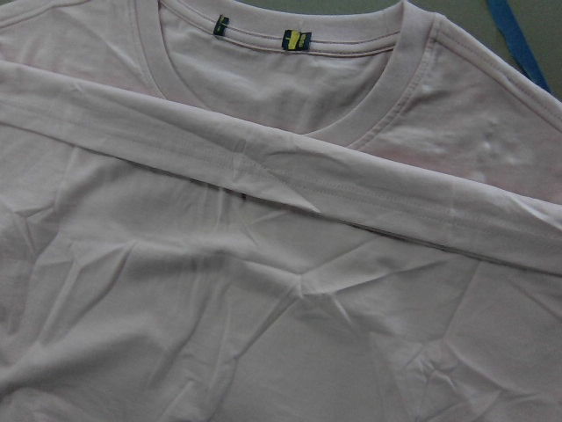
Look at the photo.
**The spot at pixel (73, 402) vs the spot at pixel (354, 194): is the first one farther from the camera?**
yes

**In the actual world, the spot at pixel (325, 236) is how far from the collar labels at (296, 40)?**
around 12.1 cm

